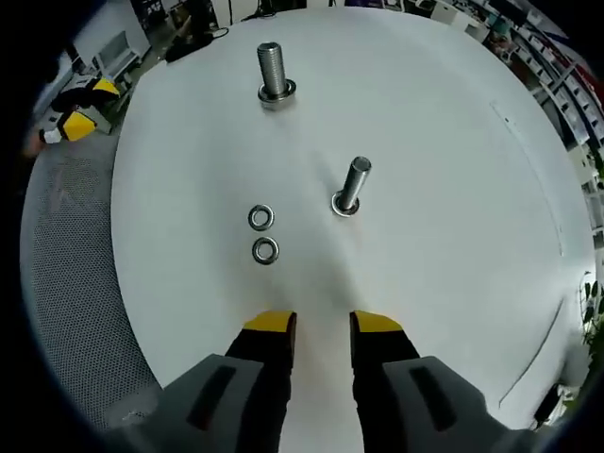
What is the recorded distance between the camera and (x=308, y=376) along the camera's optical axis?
116mm

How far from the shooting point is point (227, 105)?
17.2cm

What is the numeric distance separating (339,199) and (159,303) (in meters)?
0.177

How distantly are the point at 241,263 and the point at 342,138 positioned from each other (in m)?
0.130

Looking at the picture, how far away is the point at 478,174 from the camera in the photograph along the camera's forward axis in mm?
154

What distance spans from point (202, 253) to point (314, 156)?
118mm

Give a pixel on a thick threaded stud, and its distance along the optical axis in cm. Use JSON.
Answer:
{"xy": [273, 73], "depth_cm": 12.9}

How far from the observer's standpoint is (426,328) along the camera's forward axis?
123 mm

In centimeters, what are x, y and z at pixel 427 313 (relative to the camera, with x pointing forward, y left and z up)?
(12.6, -8.8, -6.9)

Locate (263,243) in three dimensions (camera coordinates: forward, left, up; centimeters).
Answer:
(13.8, 3.6, -1.3)

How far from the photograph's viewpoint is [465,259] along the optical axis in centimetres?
13.5

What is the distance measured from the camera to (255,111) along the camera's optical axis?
168 mm

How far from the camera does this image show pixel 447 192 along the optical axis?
149mm

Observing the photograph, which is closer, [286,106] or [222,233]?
[222,233]

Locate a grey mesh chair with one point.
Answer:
(66, 283)

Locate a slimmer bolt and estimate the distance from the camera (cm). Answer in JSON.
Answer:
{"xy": [351, 186], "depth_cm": 10.4}

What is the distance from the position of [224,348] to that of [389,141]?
22.2 cm

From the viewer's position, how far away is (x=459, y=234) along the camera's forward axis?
5.51 inches

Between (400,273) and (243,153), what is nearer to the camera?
(400,273)
